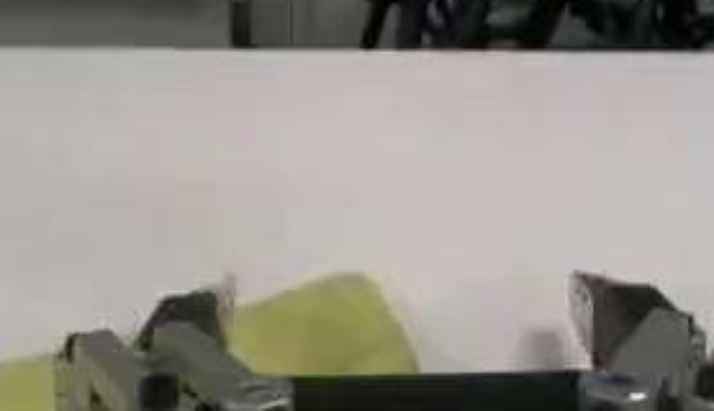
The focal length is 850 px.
Between point (157, 152) and point (127, 96), what's the distance?
A. 4.3 cm B. 2.0 cm C. 3.0 cm D. 1.4 cm
A.
If I'm looking through this camera, how far away is point (127, 96)?
A. 33.4 cm B. 22.9 cm
A.
How far away from the viewer does point (157, 152) sit?
A. 30.4 cm B. 19.9 cm
A.
Next: depth of point (312, 188) minus depth of point (432, 301).
A. 4.1 cm B. 7.7 cm
A.
